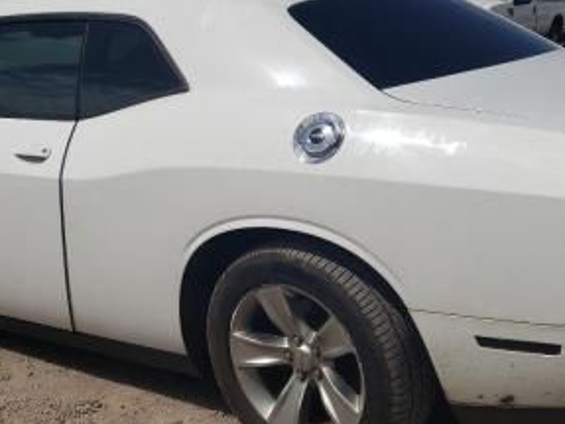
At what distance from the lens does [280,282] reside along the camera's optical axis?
3.17 m

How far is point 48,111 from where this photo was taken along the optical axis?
3.79m

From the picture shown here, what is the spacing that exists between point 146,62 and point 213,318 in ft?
3.01

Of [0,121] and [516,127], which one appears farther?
[0,121]

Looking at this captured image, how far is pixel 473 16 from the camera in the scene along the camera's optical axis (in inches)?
163

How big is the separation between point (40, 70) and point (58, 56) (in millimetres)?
99

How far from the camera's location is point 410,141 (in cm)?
293

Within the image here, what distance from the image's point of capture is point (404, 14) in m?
3.81

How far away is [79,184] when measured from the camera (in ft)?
11.7

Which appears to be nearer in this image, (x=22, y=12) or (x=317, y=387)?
(x=317, y=387)

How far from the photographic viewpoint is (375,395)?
10.0 ft

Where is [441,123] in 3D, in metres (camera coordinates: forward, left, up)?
(2.93, -0.44, 0.24)

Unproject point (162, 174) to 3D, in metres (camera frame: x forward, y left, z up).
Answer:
(3.37, 0.38, 0.12)

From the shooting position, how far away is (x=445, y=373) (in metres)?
2.97

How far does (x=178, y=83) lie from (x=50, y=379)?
53.8 inches

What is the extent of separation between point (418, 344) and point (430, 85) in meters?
0.80

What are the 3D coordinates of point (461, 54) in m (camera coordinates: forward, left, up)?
(3.67, -0.61, 0.54)

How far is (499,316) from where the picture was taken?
2.82 m

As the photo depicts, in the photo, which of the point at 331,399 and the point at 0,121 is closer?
the point at 331,399

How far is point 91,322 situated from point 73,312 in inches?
3.1

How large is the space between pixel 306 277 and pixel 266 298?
19 cm
